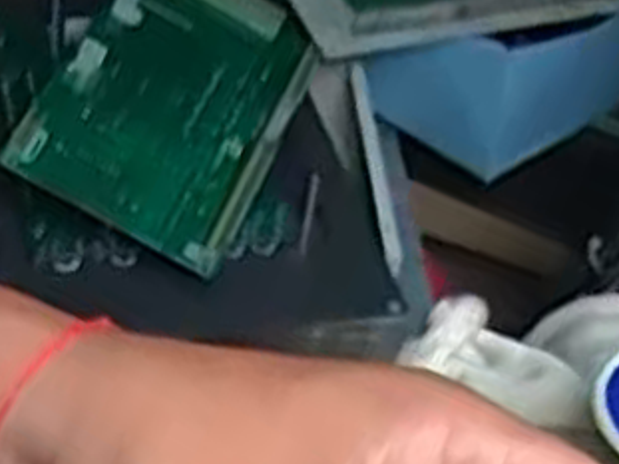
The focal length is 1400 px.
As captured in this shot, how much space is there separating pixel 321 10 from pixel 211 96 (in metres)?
0.130

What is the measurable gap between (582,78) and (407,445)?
24.27 inches

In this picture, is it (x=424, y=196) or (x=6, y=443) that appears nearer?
(x=6, y=443)

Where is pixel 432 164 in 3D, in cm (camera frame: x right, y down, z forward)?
(8.0, -4.4, 93.7)

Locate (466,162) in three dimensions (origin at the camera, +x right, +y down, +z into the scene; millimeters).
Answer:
(96, -43, 888)

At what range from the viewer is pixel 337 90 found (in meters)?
0.845

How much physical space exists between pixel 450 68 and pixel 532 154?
0.102m

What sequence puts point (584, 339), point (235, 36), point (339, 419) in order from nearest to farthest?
1. point (339, 419)
2. point (584, 339)
3. point (235, 36)

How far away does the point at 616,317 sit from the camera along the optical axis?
0.543 metres

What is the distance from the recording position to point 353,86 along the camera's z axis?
0.835 meters

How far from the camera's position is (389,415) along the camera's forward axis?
11.55 inches

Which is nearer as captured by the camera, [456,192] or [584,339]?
[584,339]

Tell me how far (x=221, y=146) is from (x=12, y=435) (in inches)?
17.06

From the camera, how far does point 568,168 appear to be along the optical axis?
93.4cm

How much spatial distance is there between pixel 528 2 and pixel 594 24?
0.041 m

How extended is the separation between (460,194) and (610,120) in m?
0.105

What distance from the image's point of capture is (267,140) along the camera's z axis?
2.478 ft

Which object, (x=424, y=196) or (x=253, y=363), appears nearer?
(x=253, y=363)

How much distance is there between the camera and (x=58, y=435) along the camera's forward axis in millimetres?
290

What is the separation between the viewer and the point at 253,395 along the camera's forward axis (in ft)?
0.951

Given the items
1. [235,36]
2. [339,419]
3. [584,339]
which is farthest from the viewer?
[235,36]

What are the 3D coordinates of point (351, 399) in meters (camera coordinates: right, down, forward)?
(0.009, 0.035, 0.292)

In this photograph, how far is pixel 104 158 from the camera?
68.9 centimetres
